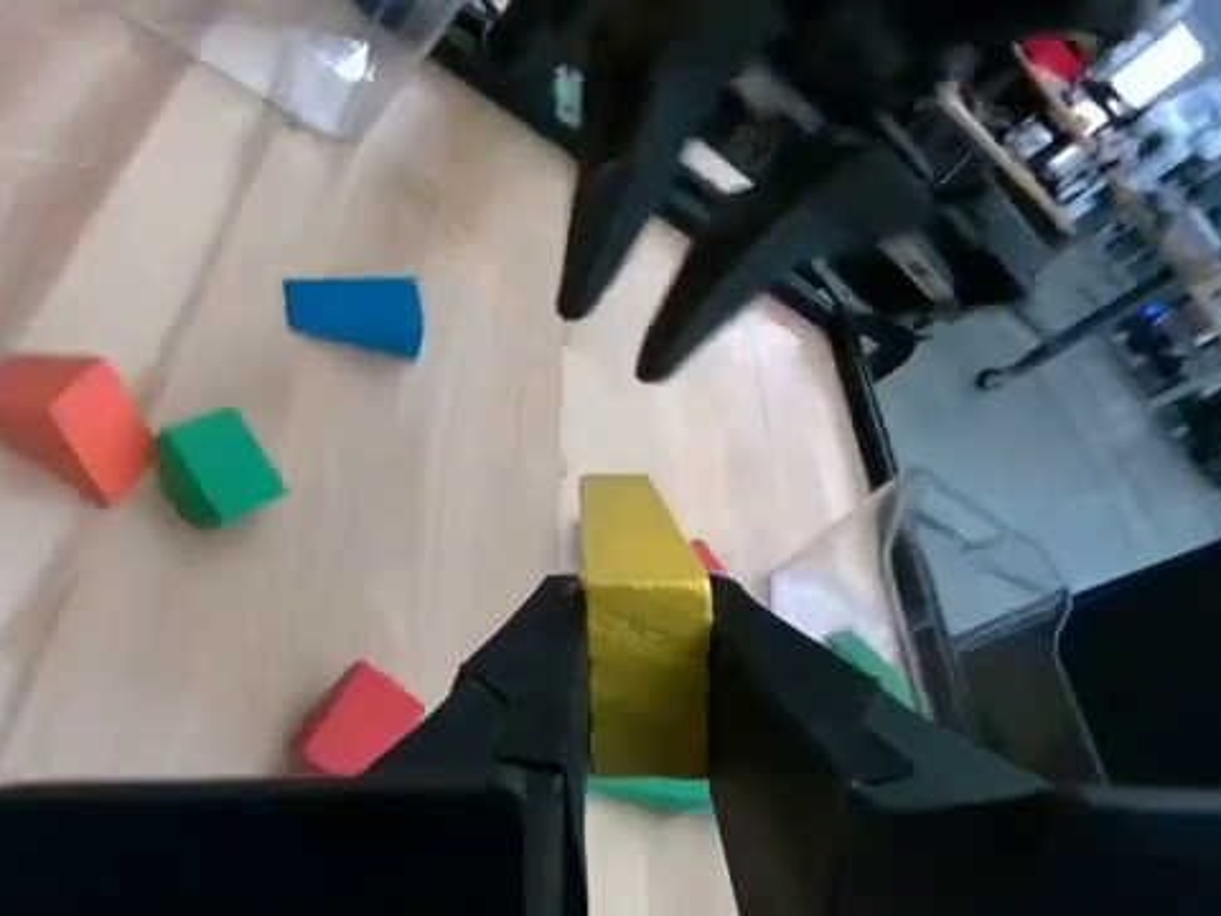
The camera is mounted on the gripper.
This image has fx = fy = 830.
Going straight from the small green block located at (220, 474) to the yellow block located at (644, 571) covers 227 mm.
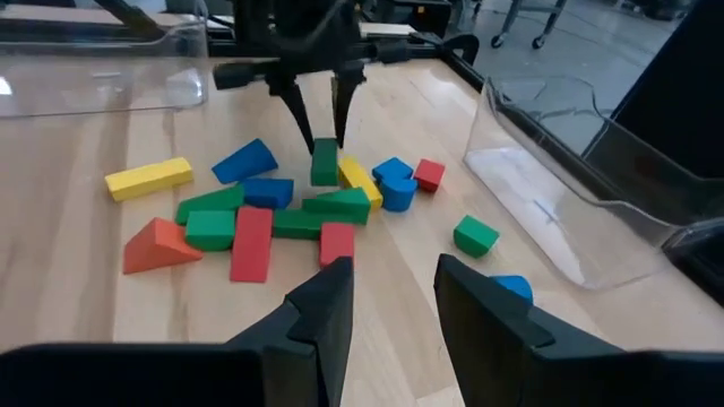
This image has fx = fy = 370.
Going straight from the blue rectangular block located at (250, 162) to the green block located at (224, 199) covers 69 mm.
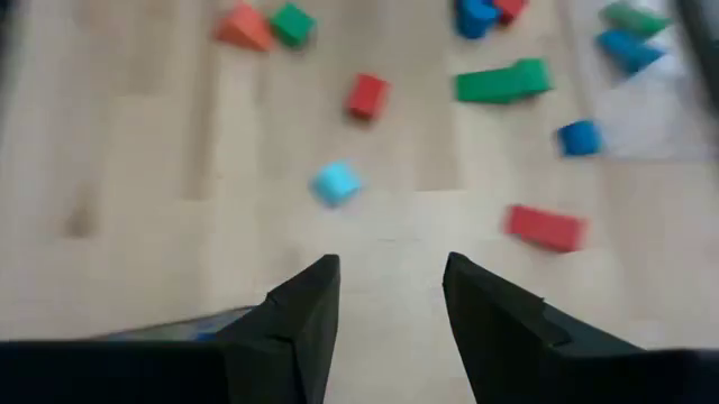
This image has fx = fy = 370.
Going straight from the small green block located at (293, 24) to the red block located at (551, 229) covers 309 mm.
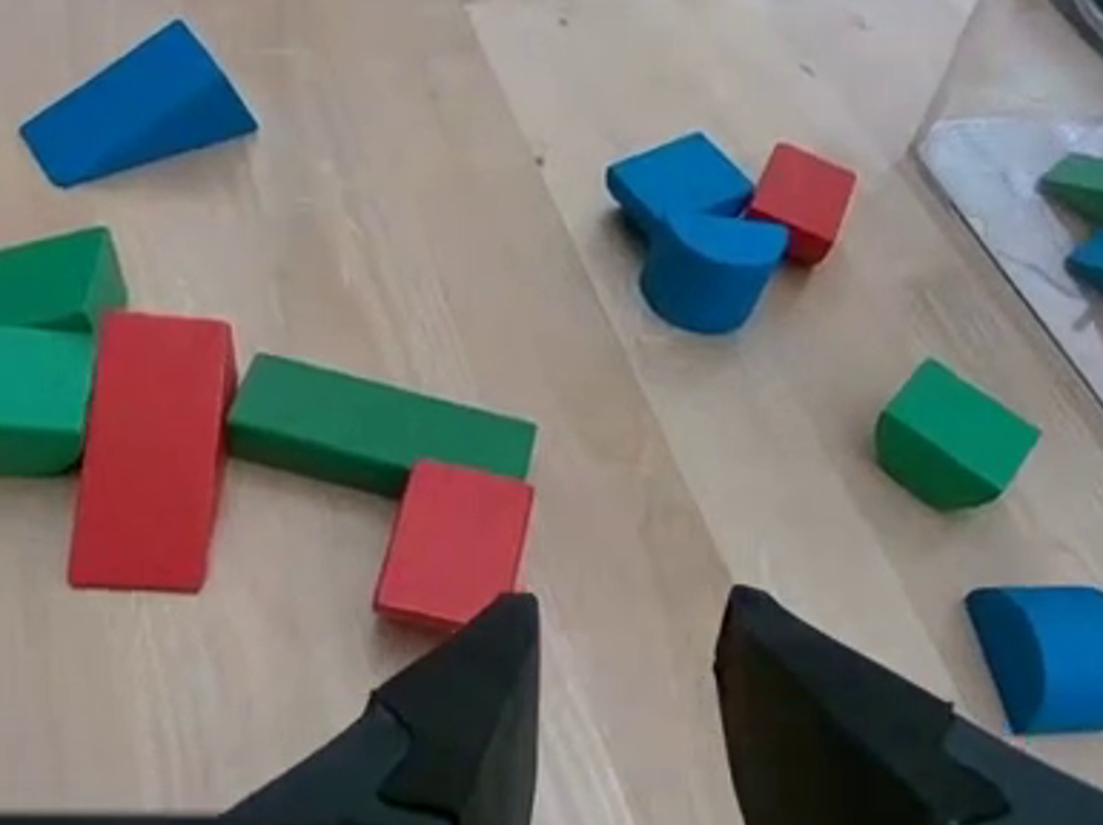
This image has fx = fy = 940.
Going straight from the small red cube located at (809, 184) to the chunky green block located at (325, 425) covers 178 mm.
